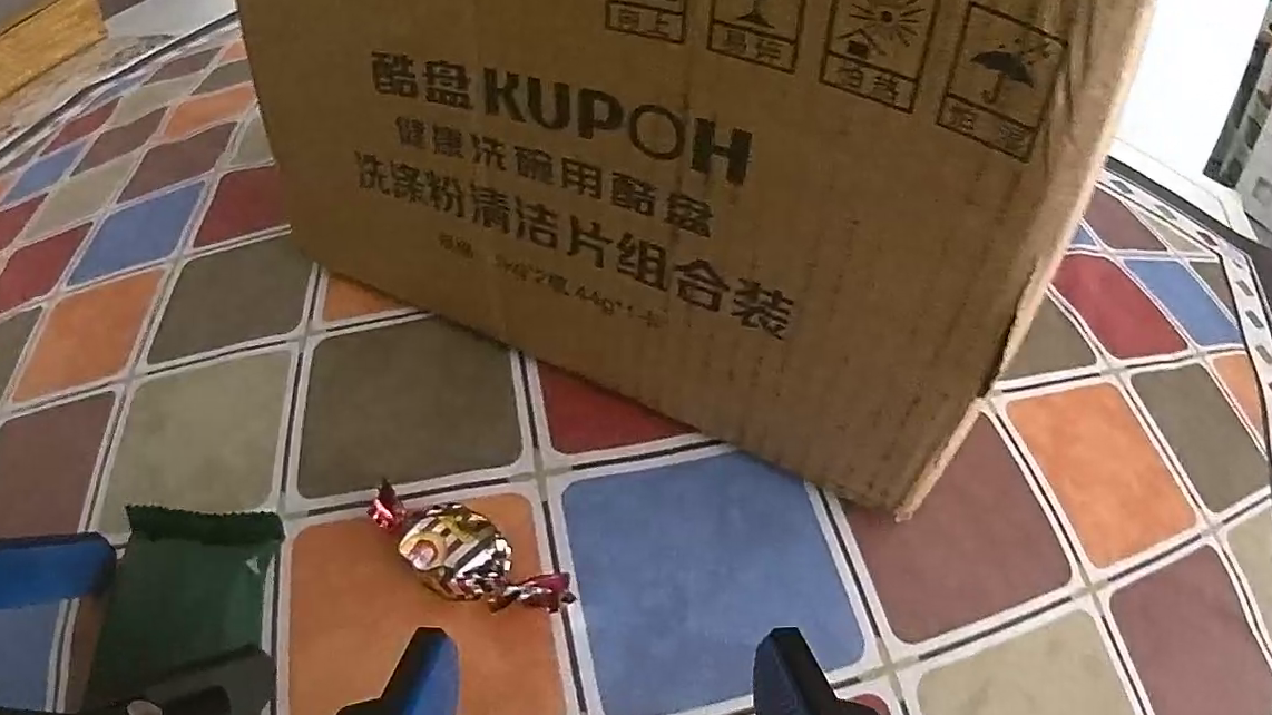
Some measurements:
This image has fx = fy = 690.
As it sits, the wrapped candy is 0.018 m tall.
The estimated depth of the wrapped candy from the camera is 0.152 m.
